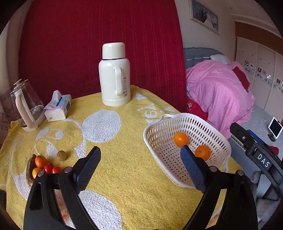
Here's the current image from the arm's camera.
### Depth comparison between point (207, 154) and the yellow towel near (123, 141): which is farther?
Probably the yellow towel near (123, 141).

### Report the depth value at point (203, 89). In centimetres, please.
Approximately 103.6 cm.

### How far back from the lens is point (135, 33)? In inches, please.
It's about 30.8 in away.

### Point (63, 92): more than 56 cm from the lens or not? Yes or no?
Yes

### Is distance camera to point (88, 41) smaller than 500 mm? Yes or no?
No

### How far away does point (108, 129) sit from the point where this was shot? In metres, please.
It's roughly 0.308 m from the lens.

